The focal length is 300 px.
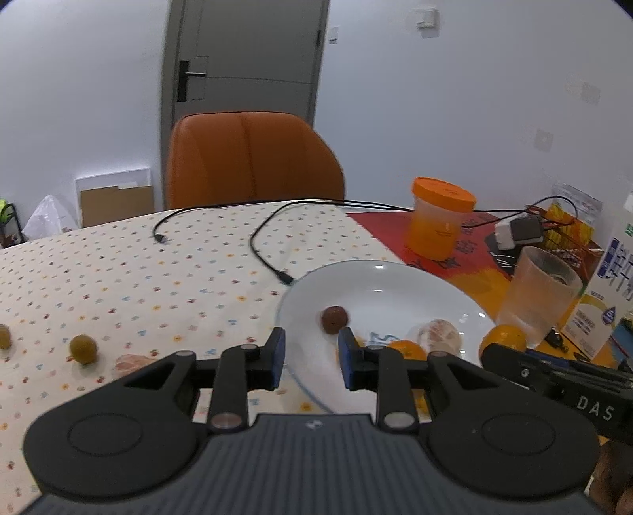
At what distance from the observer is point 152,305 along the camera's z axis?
0.263 m

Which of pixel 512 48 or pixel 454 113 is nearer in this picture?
pixel 512 48

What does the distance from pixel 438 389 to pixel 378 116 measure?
50.21 inches

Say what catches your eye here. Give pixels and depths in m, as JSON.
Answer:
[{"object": "held orange", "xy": [502, 338], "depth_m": 0.165}, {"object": "brown-red fruit", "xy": [334, 318], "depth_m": 0.252}, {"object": "green fruit", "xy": [83, 348], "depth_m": 0.182}, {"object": "orange chair", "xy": [253, 158], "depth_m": 0.652}]

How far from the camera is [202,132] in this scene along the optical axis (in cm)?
53.0

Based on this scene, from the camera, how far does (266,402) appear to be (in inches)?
7.81

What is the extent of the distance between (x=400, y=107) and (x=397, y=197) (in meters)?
0.368

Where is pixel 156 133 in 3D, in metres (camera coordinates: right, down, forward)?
(-0.831, -0.693, 1.294)

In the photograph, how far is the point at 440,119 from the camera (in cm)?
84.6

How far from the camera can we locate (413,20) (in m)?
0.782

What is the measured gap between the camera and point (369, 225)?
50.4 centimetres

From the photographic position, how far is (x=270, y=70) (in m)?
1.361

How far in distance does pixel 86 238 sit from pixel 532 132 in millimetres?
995

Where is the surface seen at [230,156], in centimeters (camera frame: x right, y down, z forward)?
(-18.0, -23.5, 59.7)

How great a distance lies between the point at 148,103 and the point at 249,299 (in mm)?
1475

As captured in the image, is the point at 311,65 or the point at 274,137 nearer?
the point at 274,137

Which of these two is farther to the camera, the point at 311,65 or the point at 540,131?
the point at 311,65

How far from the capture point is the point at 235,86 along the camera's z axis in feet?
4.379
